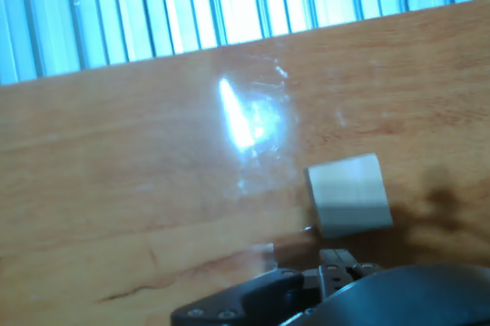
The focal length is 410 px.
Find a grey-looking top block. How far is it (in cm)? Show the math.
Pixel: (346, 181)
Opposite edges: (341, 160), (356, 232)
Size in pixels = sqrt((356 - 341)^2 + (232 - 160)^2) = 74 px
Actual size: about 6.1 cm
Depth = focal length * actual size / size in pixels = 410 * 6.1 / 74 = 33.8 cm
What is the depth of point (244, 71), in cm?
40.3
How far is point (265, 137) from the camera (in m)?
0.403
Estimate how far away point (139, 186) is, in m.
0.405
